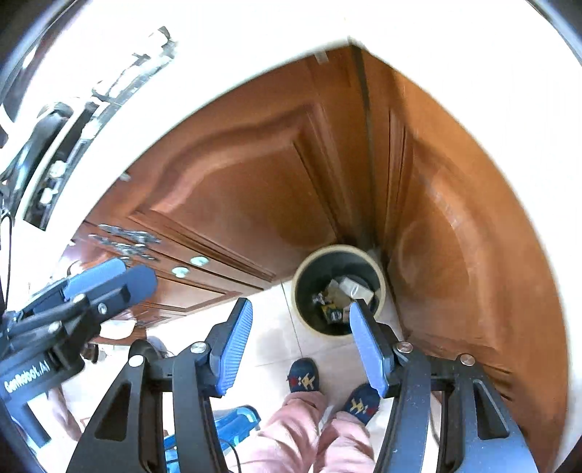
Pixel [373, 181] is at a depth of 39.3 centimetres.
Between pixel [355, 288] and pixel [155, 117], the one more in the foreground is pixel [155, 117].
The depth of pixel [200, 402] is 5.0 centimetres.
